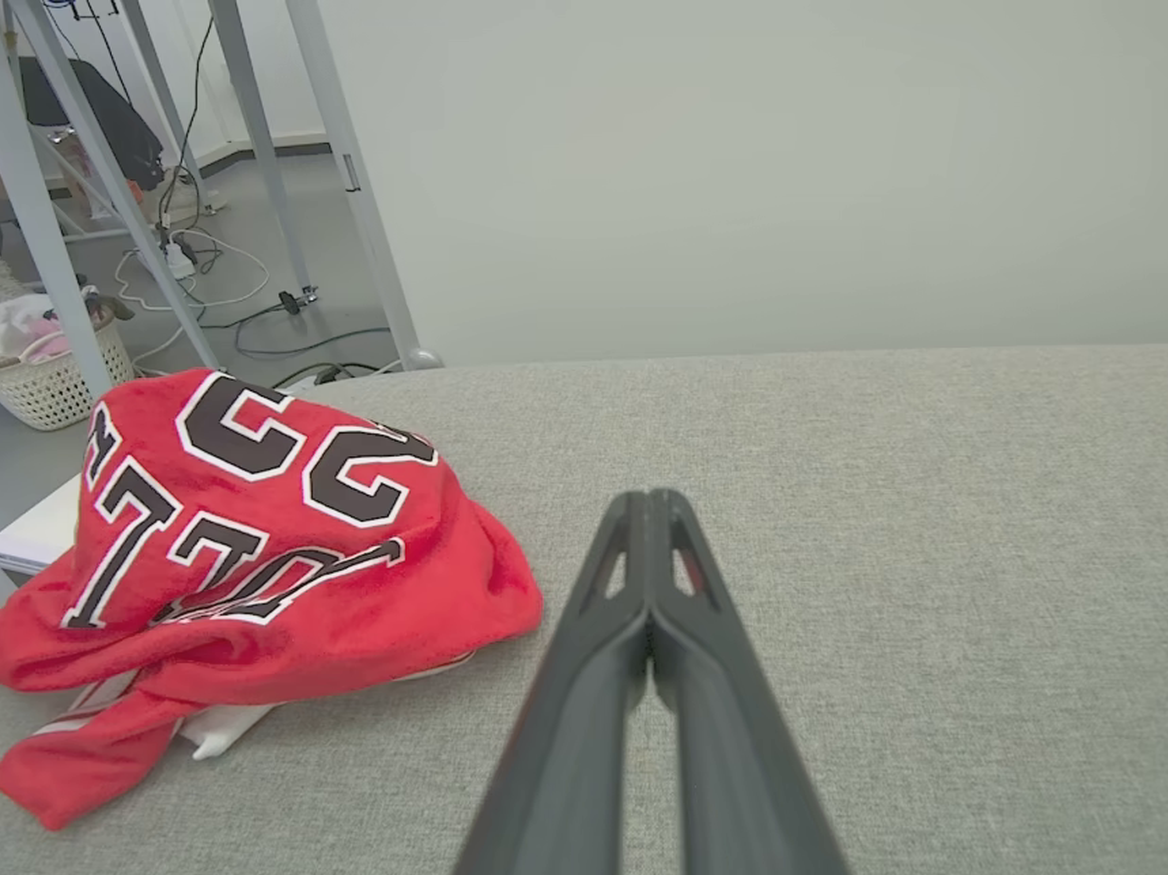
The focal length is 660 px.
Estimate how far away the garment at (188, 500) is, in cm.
24.4
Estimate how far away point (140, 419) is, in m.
0.240
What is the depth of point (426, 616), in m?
0.239
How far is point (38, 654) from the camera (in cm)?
23.0
